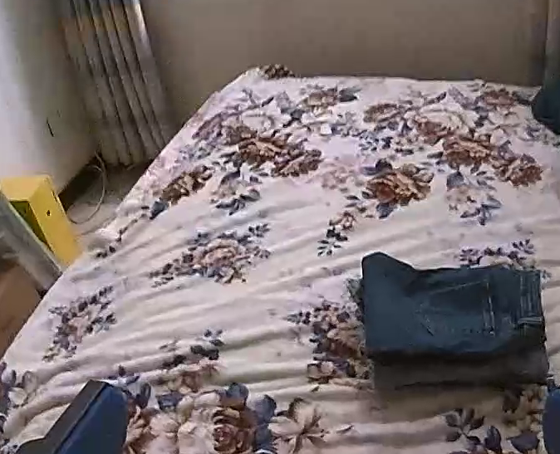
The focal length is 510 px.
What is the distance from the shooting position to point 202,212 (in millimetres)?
1319

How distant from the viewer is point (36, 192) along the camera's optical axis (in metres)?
1.83

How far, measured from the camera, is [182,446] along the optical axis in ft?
2.63

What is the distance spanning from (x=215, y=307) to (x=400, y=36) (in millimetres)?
1356

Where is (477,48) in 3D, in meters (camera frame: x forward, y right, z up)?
(1.761, 0.744, 0.693)

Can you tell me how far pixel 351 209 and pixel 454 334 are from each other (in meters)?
0.51

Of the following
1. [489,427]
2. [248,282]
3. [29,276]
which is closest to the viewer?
[489,427]

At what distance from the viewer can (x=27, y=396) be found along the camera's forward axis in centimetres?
94.8

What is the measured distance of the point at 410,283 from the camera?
89.7 cm

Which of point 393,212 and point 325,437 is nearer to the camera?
point 325,437

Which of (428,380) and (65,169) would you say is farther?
(65,169)

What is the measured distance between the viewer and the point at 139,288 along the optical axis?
1.14m

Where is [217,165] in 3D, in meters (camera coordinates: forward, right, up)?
(1.495, -0.187, 0.182)

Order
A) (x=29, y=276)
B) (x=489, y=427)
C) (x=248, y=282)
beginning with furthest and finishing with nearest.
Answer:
(x=29, y=276) > (x=248, y=282) > (x=489, y=427)

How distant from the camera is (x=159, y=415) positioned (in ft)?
2.81

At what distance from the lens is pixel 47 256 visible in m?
1.86

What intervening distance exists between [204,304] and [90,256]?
436mm

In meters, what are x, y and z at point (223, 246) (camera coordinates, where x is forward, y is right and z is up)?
(1.198, -0.135, -0.047)

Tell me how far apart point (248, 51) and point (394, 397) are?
1719 millimetres

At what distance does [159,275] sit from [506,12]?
4.977 ft

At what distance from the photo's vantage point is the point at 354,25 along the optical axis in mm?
1884

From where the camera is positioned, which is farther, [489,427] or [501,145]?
[501,145]

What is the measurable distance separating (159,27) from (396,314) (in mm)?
1897
